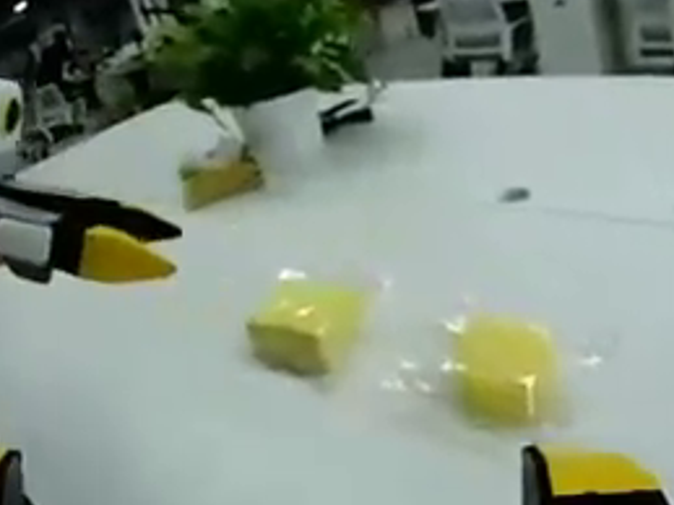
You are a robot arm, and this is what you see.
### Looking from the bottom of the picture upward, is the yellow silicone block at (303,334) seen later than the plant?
No

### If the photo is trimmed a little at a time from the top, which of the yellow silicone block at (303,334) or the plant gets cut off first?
The plant

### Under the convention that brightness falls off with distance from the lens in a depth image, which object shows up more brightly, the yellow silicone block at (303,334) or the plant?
The yellow silicone block

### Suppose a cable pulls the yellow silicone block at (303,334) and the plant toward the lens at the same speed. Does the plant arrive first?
No

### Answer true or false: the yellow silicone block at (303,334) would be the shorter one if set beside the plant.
True

